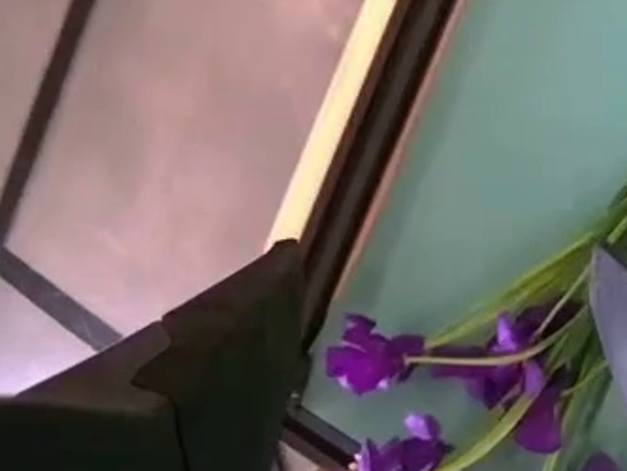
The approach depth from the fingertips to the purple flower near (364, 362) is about 10.4 centimetres.
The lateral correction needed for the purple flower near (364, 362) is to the left.
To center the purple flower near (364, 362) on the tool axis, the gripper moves 2.3 centimetres left and 10.2 centimetres down.
